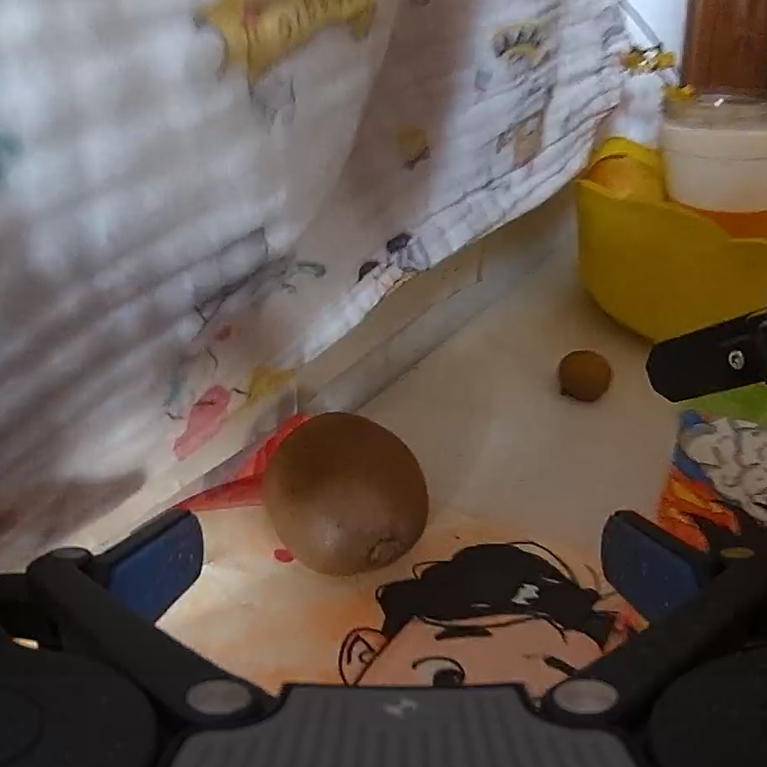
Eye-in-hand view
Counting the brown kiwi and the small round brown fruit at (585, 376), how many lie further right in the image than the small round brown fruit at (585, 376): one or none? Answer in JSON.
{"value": "none"}
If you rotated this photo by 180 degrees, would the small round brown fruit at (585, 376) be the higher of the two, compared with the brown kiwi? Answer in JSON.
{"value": "no"}
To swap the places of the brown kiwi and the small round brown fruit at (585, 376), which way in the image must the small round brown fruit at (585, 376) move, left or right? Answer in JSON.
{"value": "left"}
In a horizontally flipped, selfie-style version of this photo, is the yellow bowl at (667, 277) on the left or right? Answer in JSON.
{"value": "left"}
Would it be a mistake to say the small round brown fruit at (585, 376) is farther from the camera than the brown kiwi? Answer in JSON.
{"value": "no"}
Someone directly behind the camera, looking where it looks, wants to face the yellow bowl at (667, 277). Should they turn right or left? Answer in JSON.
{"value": "right"}
